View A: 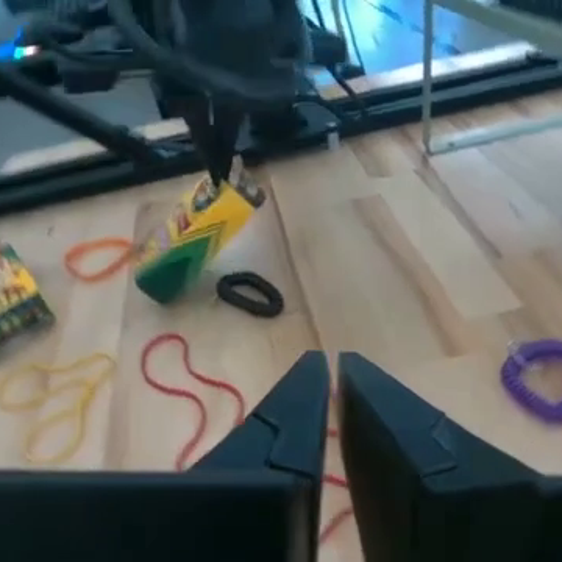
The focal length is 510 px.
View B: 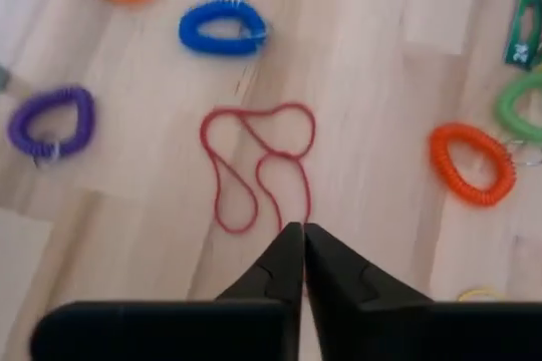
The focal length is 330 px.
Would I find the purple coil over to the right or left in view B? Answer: left
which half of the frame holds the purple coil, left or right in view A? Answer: right
